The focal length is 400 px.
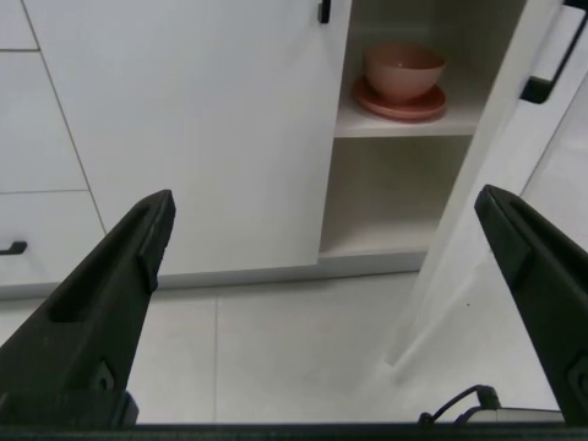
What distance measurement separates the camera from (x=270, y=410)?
699 millimetres

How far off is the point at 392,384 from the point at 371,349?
75 mm

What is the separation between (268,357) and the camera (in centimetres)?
77.3

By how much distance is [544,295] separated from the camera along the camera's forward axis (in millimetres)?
96

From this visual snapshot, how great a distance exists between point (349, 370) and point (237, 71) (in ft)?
1.853

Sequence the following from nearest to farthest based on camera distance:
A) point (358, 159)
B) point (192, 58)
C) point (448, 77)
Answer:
point (192, 58), point (448, 77), point (358, 159)

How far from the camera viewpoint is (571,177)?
1.315 meters

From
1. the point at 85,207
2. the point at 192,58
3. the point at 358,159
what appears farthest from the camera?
the point at 358,159

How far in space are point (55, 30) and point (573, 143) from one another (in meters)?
1.639

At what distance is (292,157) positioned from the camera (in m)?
0.634

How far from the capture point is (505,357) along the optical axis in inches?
31.56

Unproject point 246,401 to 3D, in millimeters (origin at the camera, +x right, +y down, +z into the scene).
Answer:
(-83, 322, 711)

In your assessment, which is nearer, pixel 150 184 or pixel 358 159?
pixel 150 184

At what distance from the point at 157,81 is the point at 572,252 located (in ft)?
1.793

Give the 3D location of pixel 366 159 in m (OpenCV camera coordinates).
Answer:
(0.188, -0.155, 1.034)

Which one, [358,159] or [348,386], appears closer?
[348,386]

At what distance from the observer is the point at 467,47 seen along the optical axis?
2.879 ft

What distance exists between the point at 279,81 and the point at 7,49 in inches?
13.33

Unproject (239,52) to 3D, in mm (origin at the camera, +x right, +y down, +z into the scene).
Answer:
(-70, -219, 527)

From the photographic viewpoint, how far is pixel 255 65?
53.9 centimetres

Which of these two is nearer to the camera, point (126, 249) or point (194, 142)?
point (126, 249)

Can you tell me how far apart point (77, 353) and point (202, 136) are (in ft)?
1.820

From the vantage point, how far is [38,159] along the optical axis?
60.1 cm
